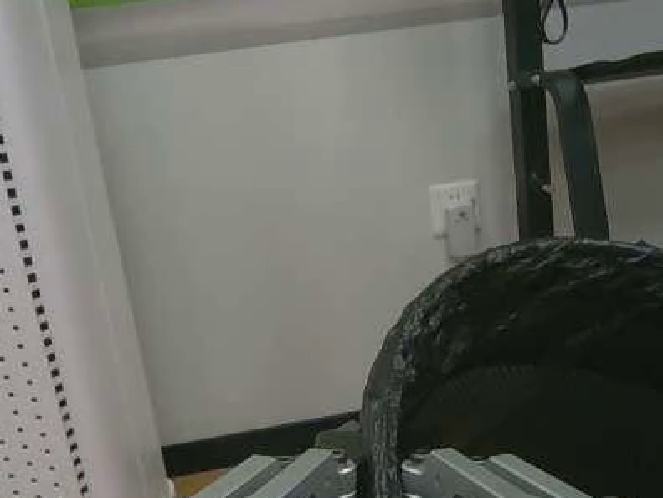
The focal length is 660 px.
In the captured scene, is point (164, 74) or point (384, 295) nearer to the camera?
point (164, 74)

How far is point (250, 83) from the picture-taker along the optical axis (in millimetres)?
1060

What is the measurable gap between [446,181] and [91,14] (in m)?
0.616

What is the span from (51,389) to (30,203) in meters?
0.157

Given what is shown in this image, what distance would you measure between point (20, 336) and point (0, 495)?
0.477 ft

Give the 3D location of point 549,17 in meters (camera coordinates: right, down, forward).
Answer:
(0.360, -0.379, 1.102)

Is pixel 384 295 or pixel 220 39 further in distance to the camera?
pixel 384 295

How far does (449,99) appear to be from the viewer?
1.107 metres

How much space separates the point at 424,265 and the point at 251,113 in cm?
38.5

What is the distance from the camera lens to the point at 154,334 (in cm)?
110.0

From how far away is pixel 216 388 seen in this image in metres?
1.128

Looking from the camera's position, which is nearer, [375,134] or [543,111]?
[543,111]

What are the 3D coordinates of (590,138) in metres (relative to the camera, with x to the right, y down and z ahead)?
(0.336, -0.143, 0.861)

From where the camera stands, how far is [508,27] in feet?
3.222

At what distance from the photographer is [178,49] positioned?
1.038 metres

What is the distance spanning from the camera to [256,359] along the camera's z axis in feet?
3.705

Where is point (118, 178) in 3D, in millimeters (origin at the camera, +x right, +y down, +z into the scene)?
(-337, -110, 1051)

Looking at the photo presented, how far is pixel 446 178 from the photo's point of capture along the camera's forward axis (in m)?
1.126

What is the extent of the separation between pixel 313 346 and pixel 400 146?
0.370m

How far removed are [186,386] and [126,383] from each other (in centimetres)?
42.0

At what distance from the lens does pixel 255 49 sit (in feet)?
3.454
